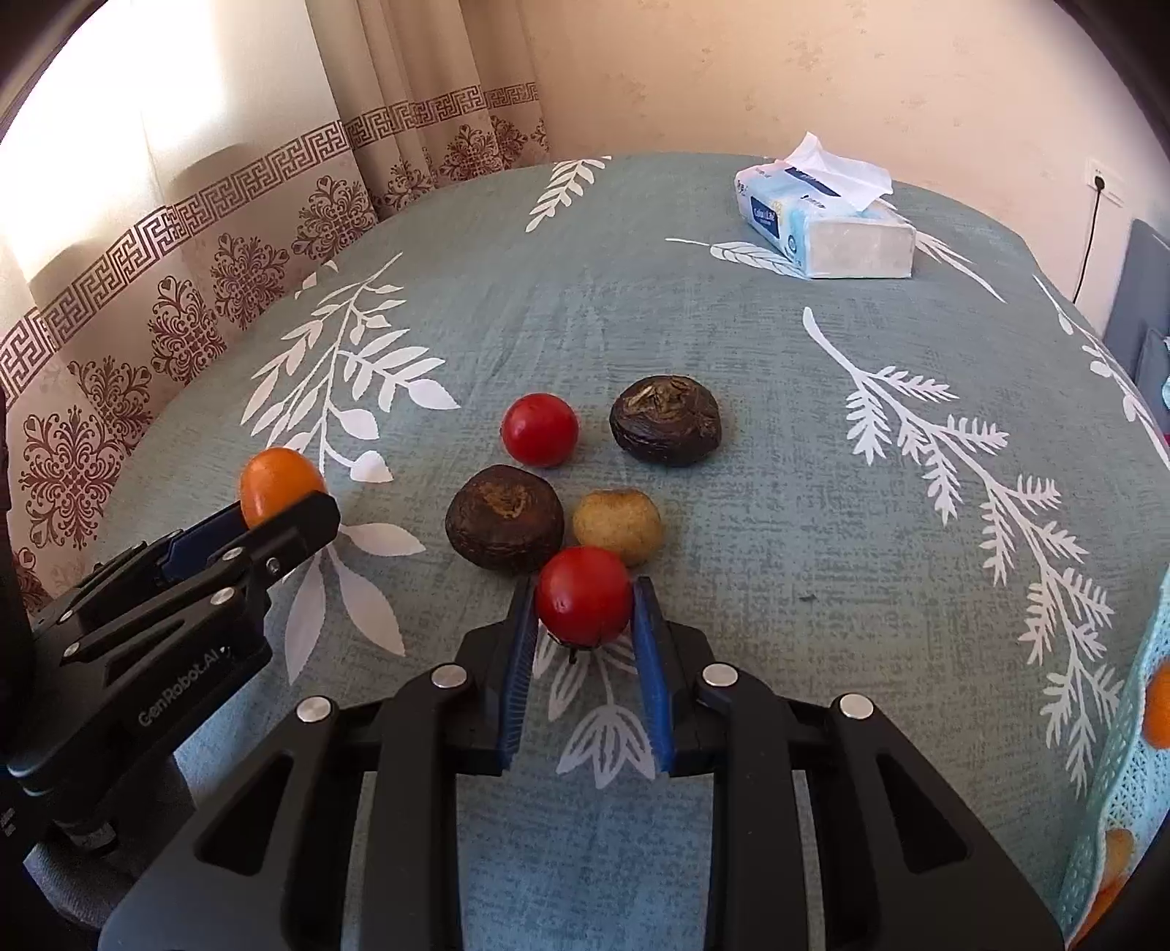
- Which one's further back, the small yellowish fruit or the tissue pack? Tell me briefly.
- I think the tissue pack.
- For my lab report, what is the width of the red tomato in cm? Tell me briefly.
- roughly 2.5 centimetres
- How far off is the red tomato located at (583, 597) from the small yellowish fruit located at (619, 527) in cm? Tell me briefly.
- Best guess: 3.1 centimetres.
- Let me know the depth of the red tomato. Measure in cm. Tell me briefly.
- The depth is 10.8 centimetres.
